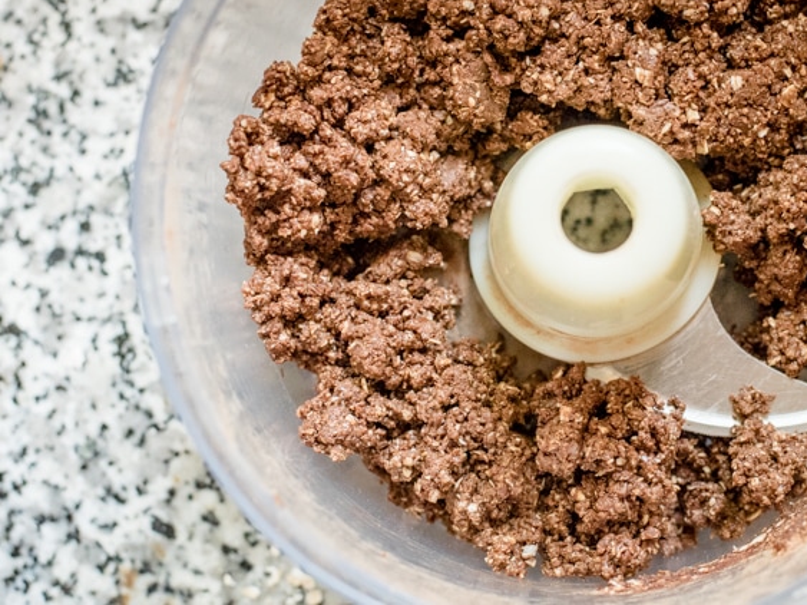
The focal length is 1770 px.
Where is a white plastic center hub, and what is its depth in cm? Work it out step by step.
Location: (588, 280)
Edge pixels: (488, 303), (705, 191)
Span in pixels = √((705 - 488)² + (303 - 191)²) = 244 px
Actual span ≈ 4.8 cm
Distance from the camera = focal length · actual span / span in pixels = 1770 · 4.8 / 244 = 34.8 cm
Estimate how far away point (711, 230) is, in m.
0.352
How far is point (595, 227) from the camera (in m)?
0.372
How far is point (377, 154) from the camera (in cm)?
34.4
